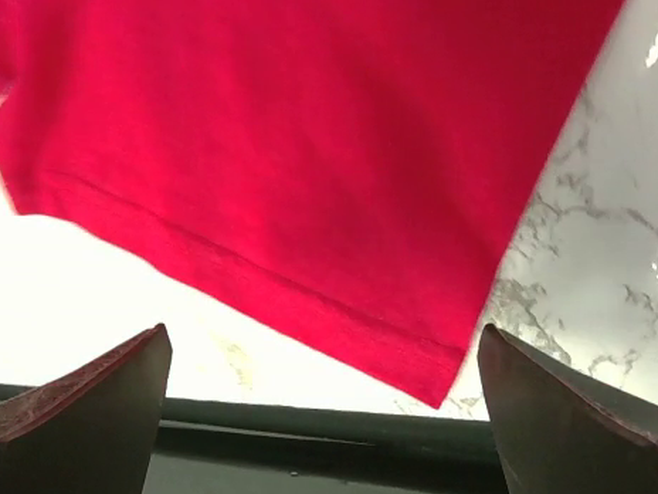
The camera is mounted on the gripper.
(1) More than 4 inches between the camera and the spot at pixel (312,41)? Yes or no?
Solution: Yes.
(2) More than 4 inches between the camera and the spot at pixel (626,383)? Yes or no?
Solution: Yes.
(3) More than 10 inches between the camera and the spot at pixel (570,318)? Yes or no?
Solution: No.
